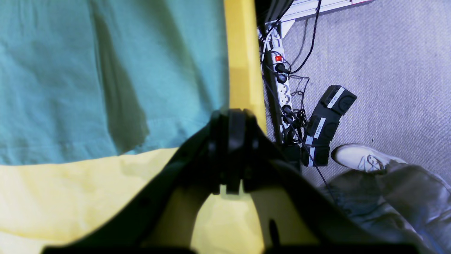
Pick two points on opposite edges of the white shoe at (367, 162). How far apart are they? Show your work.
Actual span ≈ 11.2 cm
Opposite edges: (365, 171), (372, 148)
Span in the image = √((372 − 365)² + (171 − 148)²) = 24 px
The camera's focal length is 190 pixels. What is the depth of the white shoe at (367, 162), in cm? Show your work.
Depth = focal length × actual span ÷ span in the image = 190 × 11.2 ÷ 24 = 88.7 cm
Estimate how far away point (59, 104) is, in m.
0.154
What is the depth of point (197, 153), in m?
0.085
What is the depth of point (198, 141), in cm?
9.2
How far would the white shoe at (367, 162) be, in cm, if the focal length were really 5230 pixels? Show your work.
Depth = focal length × actual span ÷ span in the image = 5230 × 11.2 ÷ 24 = 2440.7 cm
